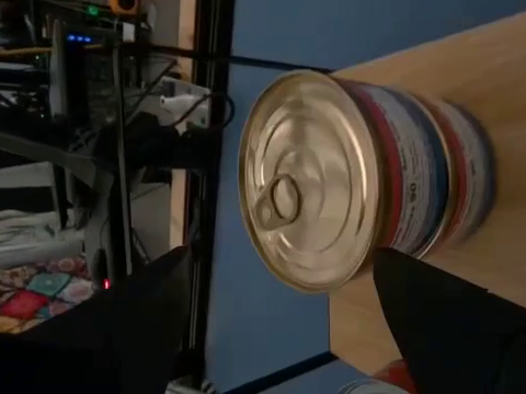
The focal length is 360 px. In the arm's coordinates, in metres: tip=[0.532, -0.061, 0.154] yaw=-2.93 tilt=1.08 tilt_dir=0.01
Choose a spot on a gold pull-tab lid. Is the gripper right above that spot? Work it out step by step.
Gold pull-tab lid: at (300, 181)
Spot straight below the gripper: (419, 232)
Gap right in the picture ≈ -0.034 m
Gap up in the picture ≈ 0.019 m
Picture right, in the arm's axes = (cos(yaw), sin(yaw)) = (cos(-2.93), sin(-2.93)) = (-0.978, -0.210)
Picture up, in the arm's axes = (-sin(yaw), cos(yaw)) = (0.210, -0.978)
Move = gap right * picture right + gap up * picture up = -0.034 * (-0.978, -0.210) + 0.019 * (0.210, -0.978) = (0.037, -0.011) m
Goal = tip + move = (0.532, -0.061) + (0.037, -0.011) = (0.569, -0.072) m
Distance to move = sqrt(0.037^2 + (-0.011)^2) = 0.039 m
Lined up (within 0.02 m)? 0.039 >= 0.02, so no
